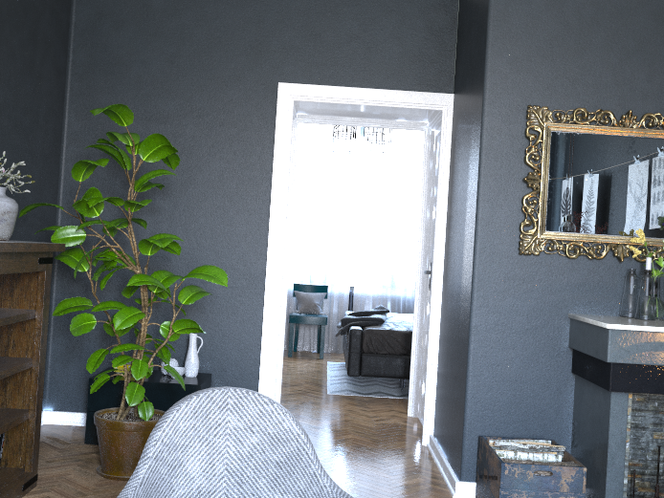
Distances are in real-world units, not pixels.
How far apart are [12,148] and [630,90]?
3311 mm

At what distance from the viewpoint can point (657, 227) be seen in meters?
4.34

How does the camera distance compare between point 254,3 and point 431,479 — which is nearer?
point 431,479

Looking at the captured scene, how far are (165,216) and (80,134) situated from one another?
29.9 inches

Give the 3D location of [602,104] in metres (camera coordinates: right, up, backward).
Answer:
(1.40, 0.75, -4.36)

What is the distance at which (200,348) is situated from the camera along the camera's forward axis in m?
5.48

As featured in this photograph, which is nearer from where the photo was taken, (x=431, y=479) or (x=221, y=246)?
(x=431, y=479)

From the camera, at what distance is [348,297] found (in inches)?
396

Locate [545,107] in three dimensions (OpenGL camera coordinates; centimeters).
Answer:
(110, 73, -433)

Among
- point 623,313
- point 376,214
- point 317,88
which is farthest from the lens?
point 376,214

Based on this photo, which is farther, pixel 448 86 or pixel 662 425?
pixel 448 86

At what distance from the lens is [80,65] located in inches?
216

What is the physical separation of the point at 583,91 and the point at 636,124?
1.05 feet

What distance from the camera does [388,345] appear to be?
733 cm

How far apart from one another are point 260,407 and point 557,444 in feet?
7.50

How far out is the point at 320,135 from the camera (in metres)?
10.0

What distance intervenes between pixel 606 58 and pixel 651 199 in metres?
0.76

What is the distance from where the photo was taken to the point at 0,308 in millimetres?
4059

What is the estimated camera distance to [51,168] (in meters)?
5.29

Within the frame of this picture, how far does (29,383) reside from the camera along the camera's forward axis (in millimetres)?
4083

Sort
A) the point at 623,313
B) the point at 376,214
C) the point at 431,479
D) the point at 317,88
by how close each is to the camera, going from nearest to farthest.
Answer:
the point at 623,313 → the point at 431,479 → the point at 317,88 → the point at 376,214

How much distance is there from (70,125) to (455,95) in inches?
97.8

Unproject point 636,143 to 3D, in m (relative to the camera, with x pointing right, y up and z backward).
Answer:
(1.57, 0.54, -4.34)
